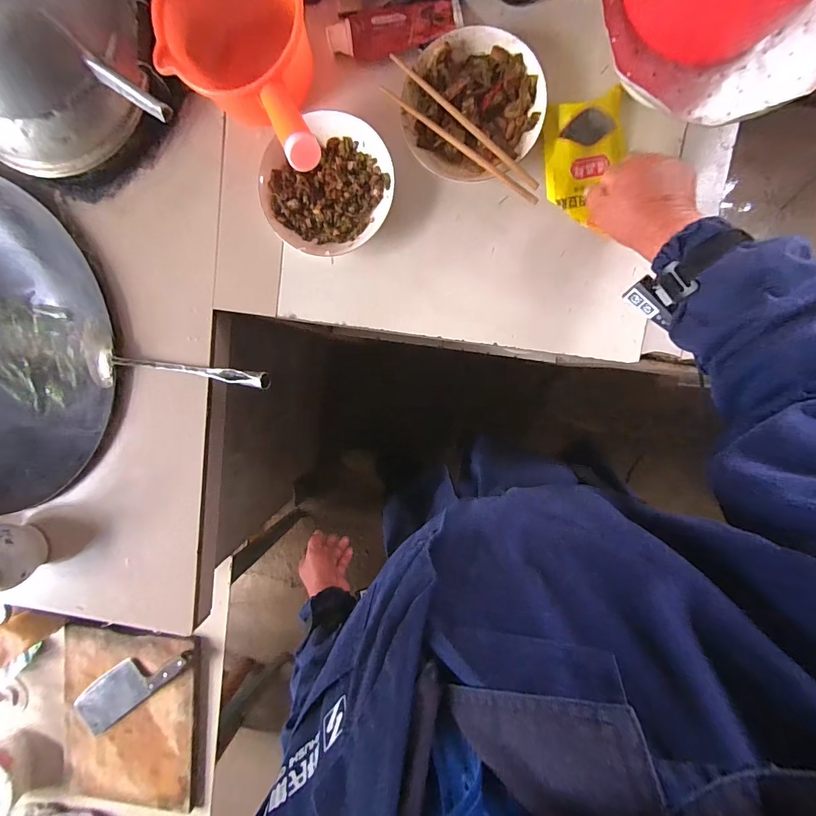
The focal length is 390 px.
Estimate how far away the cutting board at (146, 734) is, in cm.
83.4
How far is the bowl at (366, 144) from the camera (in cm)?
51.5
